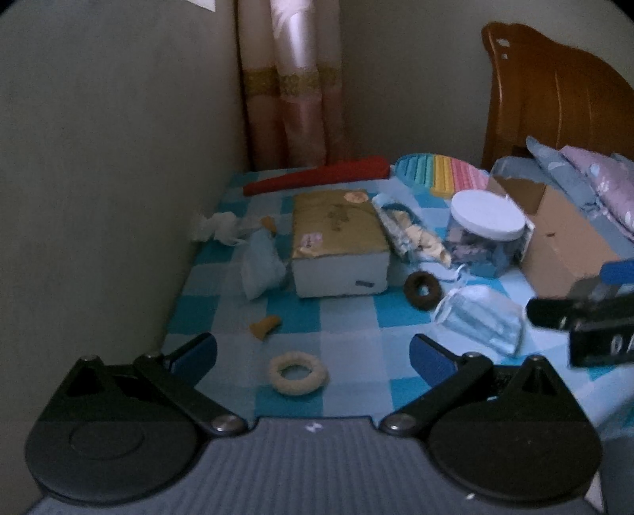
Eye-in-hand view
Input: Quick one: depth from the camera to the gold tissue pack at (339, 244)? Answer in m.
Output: Roughly 0.273 meters
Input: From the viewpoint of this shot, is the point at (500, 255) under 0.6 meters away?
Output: Yes
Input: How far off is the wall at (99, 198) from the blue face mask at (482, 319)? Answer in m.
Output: Roughly 0.338 meters
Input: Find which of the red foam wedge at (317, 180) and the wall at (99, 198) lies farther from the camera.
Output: The red foam wedge
